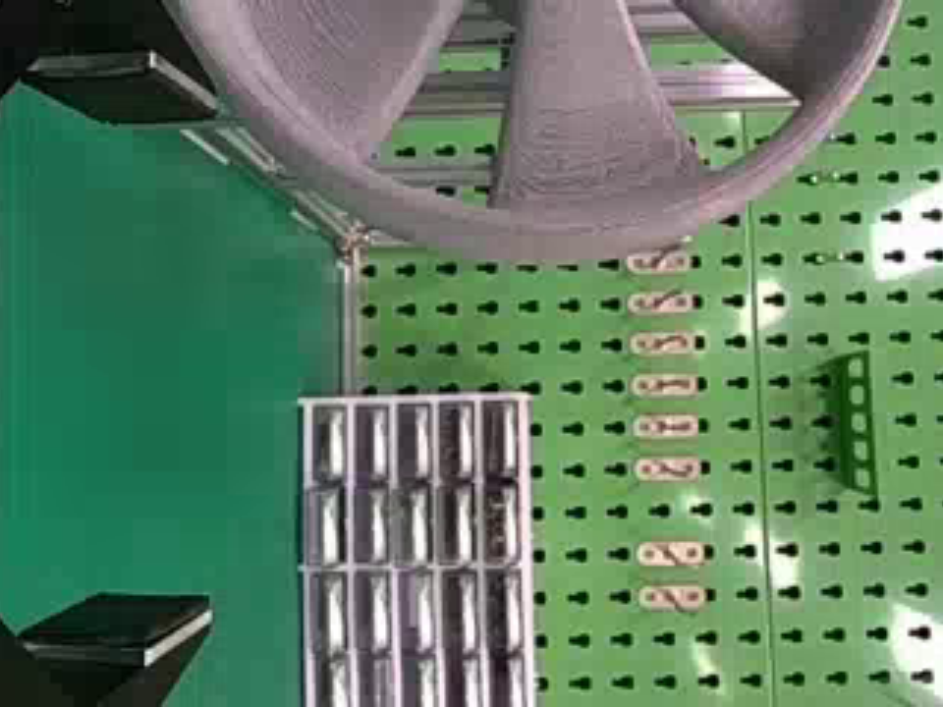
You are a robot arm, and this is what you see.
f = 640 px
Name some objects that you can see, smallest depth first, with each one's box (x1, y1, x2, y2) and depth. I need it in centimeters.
1. gray plastic wheel: [168, 0, 902, 262], 24.8 cm
2. silver metal part: [301, 395, 536, 707], 60.9 cm
3. silver metal part: [639, 586, 707, 613], 74.8 cm
4. silver metal part: [637, 542, 710, 569], 75.2 cm
5. silver metal part: [637, 457, 701, 483], 75.9 cm
6. silver metal part: [634, 415, 701, 439], 76.5 cm
7. silver metal part: [631, 374, 701, 398], 76.8 cm
8. silver metal part: [631, 333, 701, 356], 77.3 cm
9. silver metal part: [628, 289, 698, 315], 77.5 cm
10. silver metal part: [625, 247, 695, 274], 77.9 cm

